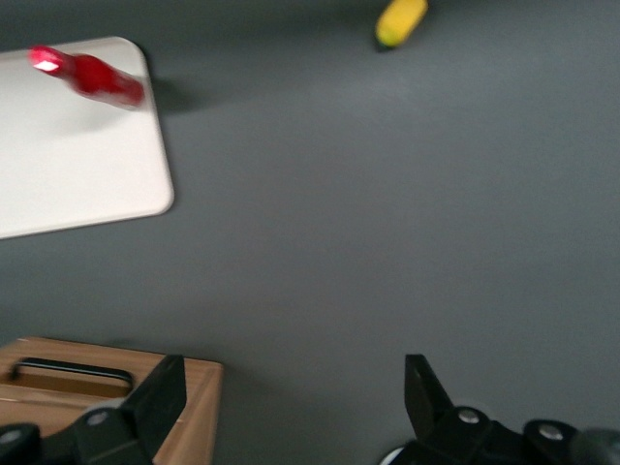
Question: I need the width of the bottle located at x=98, y=81. Write numbers in words.
Answer: two inches

Question: depth from camera for the bottle located at x=98, y=81
Write numbers in words.
Answer: nineteen inches

Question: Report the longest visible dimension of the bottle located at x=98, y=81. Write numbers in words.
Answer: six inches

